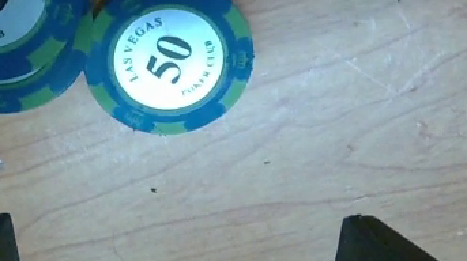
Question: What two moves in the plane perpendicular to the gripper's axis would put the TCP in line with the single such chip @ [169, 53], in cm? Round it.
Answer: left 0 cm, up 2 cm

Question: Compute the depth of the single such chip @ [169, 53] in camera coordinates.
[A] 12 cm
[B] 24 cm
[C] 6 cm
[D] 47 cm
Answer: A

